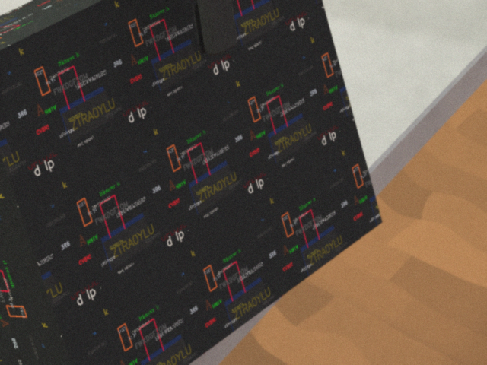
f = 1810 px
- Give the depth of the surface at <211, 136> relative to the camera. Answer in a sentence.
- The surface at <211, 136> has a depth from the camera of 81.7 cm.
- Say the depth of the surface at <54, 116>. Answer in a sentence.
- The estimated depth of the surface at <54, 116> from the camera is 74.6 cm.
- how far away is the surface at <472, 9> from the camera in this shot
Answer in a sentence.
- The camera sees the surface at <472, 9> at a depth of 109.0 cm.
- From where the camera stands, is the surface at <17, 172> or the surface at <365, 165> closer? Answer in a sentence.
- Of the two, the surface at <17, 172> and the surface at <365, 165>, the one nearest the camera is the surface at <17, 172>.
- Find the distance between the surface at <163, 242> and the camera. Answer in a sentence.
- The depth of the surface at <163, 242> is 79.3 cm.
- Could you estimate how far the surface at <45, 111> is from the camera? Answer in a sentence.
- In this image, the depth of the surface at <45, 111> is roughly 74.2 cm.
